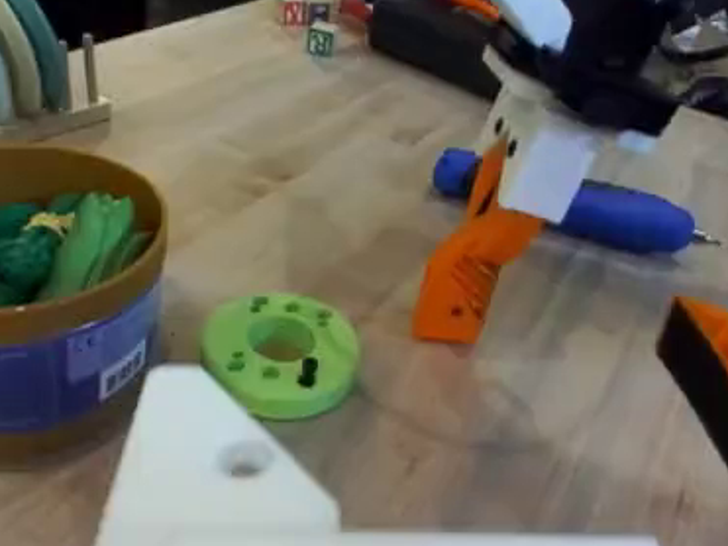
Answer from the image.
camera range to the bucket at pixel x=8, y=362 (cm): 27.7
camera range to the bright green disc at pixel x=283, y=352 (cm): 41.2
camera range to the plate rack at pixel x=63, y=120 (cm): 58.1
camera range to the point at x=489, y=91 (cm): 80.1
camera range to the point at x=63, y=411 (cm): 30.8
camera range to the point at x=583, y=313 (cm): 50.3
